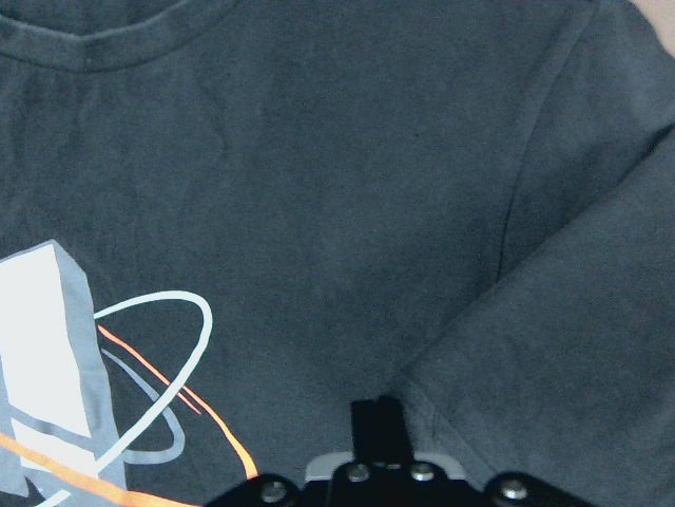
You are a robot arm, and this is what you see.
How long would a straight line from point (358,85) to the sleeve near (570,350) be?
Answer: ~12.8 cm
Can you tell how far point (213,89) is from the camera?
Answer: ~20.7 cm
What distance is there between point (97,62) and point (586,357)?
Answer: ~22.9 cm
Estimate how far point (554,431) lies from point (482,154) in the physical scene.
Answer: ~10.3 cm
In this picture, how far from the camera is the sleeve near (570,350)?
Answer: ~16.3 cm
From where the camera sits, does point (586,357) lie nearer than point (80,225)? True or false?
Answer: True
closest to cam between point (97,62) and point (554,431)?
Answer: Point (554,431)
